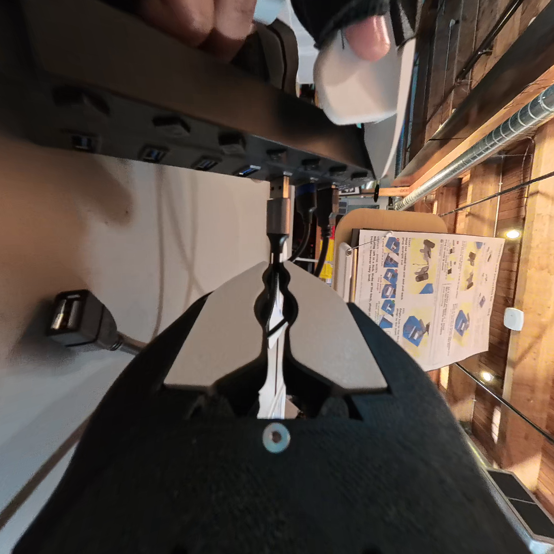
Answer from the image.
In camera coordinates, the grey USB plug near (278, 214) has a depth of 13 centimetres.
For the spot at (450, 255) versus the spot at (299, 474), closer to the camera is the spot at (299, 474).
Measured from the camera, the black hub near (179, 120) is 7 centimetres away.
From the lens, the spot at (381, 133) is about 12 centimetres away.
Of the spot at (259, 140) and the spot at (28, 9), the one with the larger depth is the spot at (259, 140).
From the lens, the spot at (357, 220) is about 41 centimetres away.
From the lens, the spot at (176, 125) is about 7 centimetres away.
